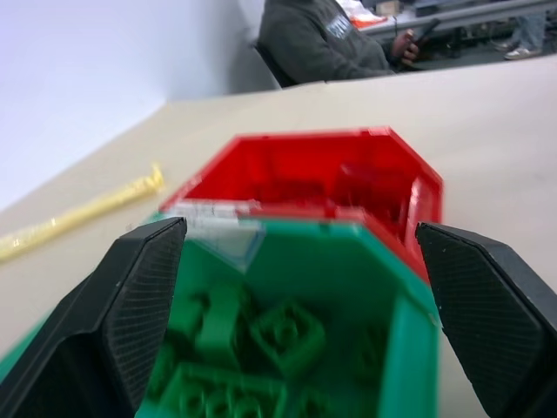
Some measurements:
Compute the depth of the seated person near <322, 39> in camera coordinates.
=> It's 903 millimeters away.
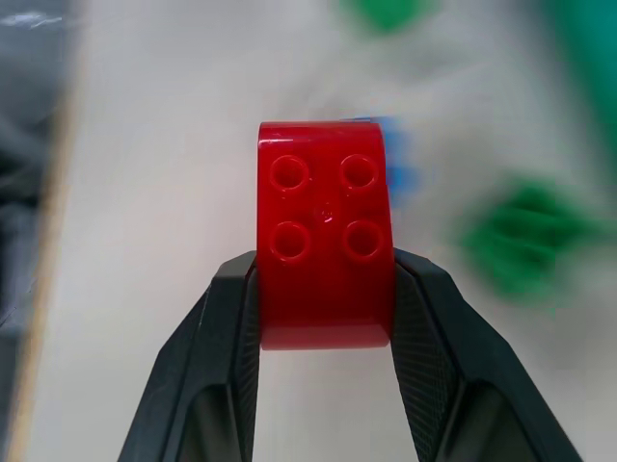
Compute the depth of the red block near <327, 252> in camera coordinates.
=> It's 85 millimeters away.
